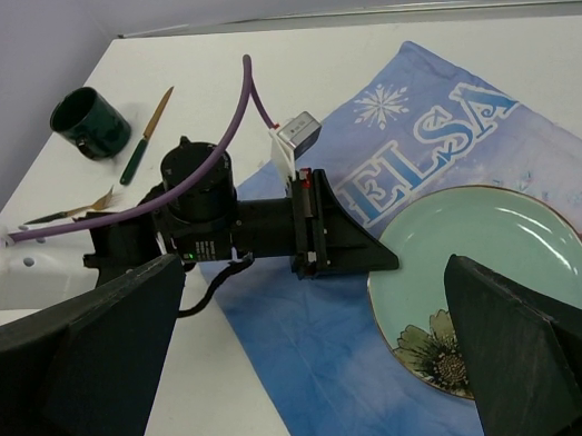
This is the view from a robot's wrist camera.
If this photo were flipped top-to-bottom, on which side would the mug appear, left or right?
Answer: left
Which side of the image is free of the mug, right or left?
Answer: right
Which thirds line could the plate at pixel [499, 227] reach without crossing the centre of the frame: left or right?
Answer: right
